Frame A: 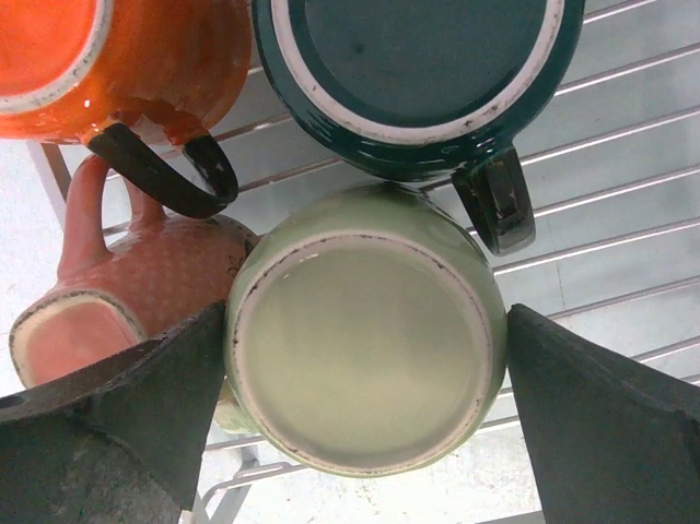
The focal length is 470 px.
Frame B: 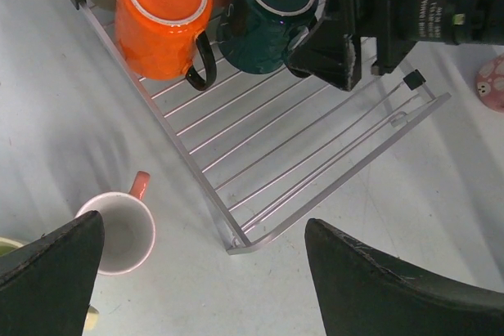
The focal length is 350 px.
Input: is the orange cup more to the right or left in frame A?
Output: Left.
